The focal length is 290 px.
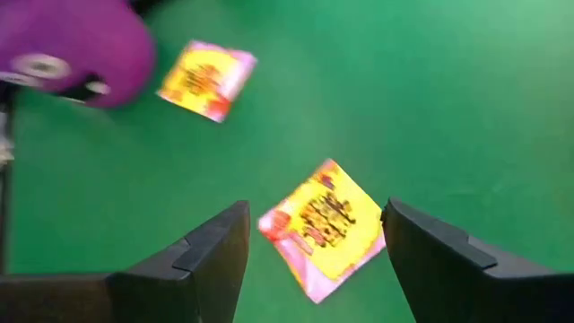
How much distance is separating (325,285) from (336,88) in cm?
16.6

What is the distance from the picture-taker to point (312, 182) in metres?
0.241

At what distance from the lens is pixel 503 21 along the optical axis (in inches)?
9.33

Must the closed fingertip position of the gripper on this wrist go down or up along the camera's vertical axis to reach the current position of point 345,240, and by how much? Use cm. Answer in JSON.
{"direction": "down", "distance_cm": 4.0}

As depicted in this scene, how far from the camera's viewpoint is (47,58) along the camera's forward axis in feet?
0.772

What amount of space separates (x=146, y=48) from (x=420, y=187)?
31.2cm

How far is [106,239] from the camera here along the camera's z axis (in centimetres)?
28.9

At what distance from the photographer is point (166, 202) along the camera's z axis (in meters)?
0.281

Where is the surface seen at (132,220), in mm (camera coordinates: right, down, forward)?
(-158, 58, 286)

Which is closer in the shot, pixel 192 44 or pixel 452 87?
pixel 452 87

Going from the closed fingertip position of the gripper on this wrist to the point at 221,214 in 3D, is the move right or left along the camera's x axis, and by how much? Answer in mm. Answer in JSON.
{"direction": "left", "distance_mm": 32}

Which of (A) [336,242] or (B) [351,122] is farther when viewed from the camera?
(B) [351,122]

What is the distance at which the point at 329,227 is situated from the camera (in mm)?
224

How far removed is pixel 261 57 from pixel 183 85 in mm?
90

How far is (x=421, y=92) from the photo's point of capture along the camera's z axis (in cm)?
23.9

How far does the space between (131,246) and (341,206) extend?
205 millimetres

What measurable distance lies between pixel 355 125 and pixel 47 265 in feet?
1.128

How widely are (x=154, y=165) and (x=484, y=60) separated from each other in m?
0.316

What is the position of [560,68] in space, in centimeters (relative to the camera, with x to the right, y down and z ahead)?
(19.9, -6.9, 21.4)

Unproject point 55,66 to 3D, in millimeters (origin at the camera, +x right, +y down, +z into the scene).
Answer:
(-202, -81, 245)

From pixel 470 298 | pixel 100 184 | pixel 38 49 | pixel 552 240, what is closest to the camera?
pixel 470 298

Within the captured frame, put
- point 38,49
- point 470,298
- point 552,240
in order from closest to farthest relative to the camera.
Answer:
point 470,298 < point 552,240 < point 38,49

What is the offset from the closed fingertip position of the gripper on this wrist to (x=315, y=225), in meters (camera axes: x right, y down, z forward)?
(0.008, 0.032, 0.119)

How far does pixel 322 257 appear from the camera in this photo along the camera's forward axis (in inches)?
8.63

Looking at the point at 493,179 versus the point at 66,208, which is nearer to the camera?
the point at 493,179

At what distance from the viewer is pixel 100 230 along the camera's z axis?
29.5 centimetres

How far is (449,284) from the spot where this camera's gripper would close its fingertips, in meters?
0.051
